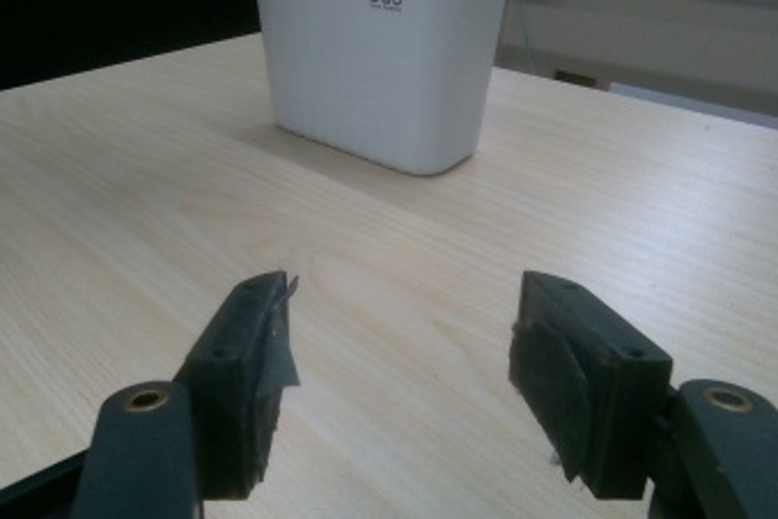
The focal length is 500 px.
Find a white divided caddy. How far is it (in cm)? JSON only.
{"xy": [379, 63], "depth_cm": 26.7}
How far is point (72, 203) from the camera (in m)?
0.273
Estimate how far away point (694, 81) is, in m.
1.291
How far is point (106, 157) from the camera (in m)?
0.316
